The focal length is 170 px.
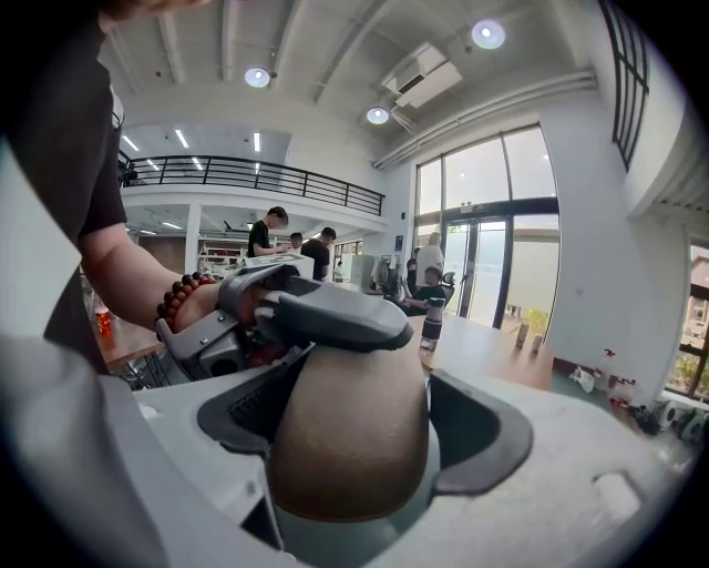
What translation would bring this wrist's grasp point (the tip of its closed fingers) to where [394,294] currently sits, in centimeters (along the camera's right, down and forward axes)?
(104.2, 26.5, 431.1)

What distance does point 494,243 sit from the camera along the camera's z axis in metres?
2.724

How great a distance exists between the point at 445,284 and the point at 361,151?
4953 mm

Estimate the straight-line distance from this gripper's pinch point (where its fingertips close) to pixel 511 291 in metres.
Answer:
3.727

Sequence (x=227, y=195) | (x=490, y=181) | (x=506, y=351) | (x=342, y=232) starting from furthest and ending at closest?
1. (x=342, y=232)
2. (x=227, y=195)
3. (x=490, y=181)
4. (x=506, y=351)

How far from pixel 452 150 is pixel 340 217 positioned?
3.492m

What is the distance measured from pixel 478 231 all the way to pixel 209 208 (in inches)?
243.75

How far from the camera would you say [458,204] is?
10.922ft

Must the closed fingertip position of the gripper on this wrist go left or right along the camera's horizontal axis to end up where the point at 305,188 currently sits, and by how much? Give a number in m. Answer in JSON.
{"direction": "left", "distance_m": 1.334}

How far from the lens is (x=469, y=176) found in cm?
302.5

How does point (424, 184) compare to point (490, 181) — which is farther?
point (424, 184)

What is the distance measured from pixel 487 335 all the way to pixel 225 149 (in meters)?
7.049

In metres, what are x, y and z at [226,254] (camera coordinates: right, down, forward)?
(-3.472, -0.752, 3.790)

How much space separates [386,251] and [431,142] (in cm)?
332.9

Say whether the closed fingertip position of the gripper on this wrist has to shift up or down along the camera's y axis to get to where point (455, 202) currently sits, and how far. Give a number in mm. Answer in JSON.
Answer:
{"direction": "up", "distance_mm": 1938}

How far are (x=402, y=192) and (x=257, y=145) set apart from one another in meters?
4.573

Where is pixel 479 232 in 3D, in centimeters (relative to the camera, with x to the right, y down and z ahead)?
(257.9, -105.7, 298.1)

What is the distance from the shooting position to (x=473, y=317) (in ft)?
10.096

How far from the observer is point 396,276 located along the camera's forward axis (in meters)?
4.472

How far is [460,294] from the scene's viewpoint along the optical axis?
10.896 ft

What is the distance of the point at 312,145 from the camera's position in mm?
3864

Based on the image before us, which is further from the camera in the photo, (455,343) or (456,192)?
(456,192)

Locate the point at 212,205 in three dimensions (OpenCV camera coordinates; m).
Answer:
(-3.357, -1.790, 2.973)

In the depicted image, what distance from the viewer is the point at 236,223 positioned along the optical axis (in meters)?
4.514

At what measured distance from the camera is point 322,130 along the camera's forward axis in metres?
3.850

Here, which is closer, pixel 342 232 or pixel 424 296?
pixel 424 296

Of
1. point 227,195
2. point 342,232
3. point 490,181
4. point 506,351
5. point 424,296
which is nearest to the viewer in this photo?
point 506,351
